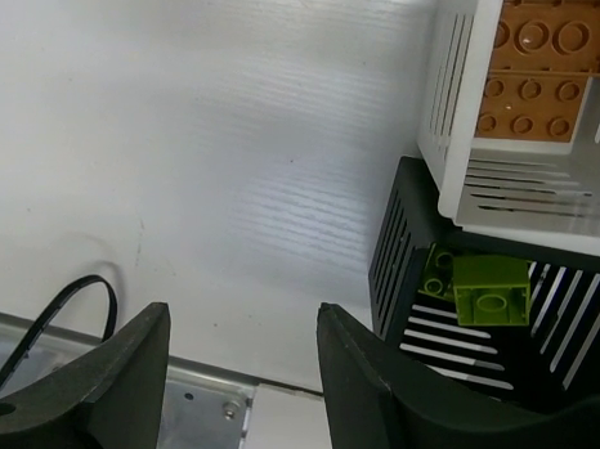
If the camera swivels sideways, in which direction, left or right, is the white container at (500, 121) lost before it is ever centred?
Answer:
left
Suppose the white container at (500, 121) gets flicked horizontally so it leaves the picture as soon as possible. Does it go left or right?
Answer:
right
